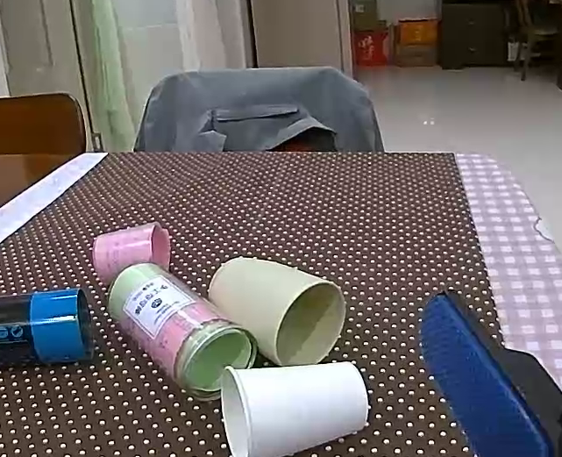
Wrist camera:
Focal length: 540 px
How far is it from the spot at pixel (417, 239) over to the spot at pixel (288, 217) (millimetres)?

Somewhere around 169 millimetres.

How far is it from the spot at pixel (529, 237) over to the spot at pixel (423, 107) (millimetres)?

Somewhere around 3075 millimetres.

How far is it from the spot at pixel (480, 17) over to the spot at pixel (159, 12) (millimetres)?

Somewhere around 3122 millimetres.

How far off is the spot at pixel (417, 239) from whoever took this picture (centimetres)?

I'd estimate 61.9 centimetres.

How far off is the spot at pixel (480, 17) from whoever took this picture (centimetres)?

424.8 centimetres or so.

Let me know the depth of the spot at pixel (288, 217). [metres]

0.691 metres, roughly.

